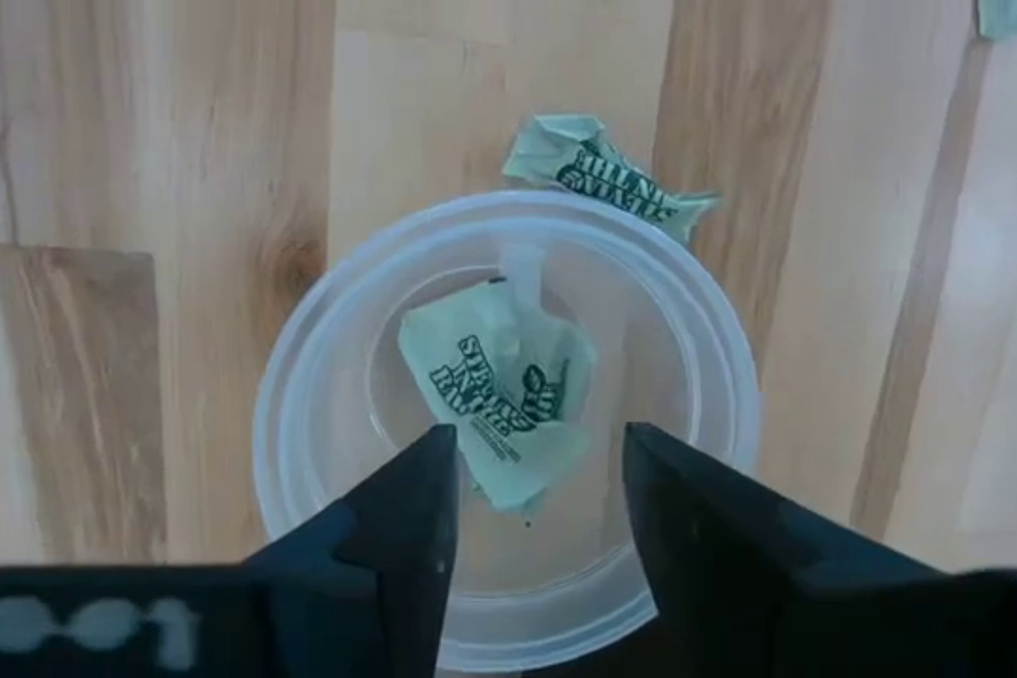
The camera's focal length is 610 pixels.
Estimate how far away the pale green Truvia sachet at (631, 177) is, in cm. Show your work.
Actual size ≈ 5.8 cm
Edge pixels: (519, 135), (713, 208)
Apparent size = sqrt((713 - 519)^2 + (208 - 135)^2) = 207 px
Distance = focal length * actual size / apparent size = 610 * 5.8 / 207 = 17.1 cm
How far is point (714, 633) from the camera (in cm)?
7.4
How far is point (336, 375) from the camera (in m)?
0.169
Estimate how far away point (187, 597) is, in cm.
3.5
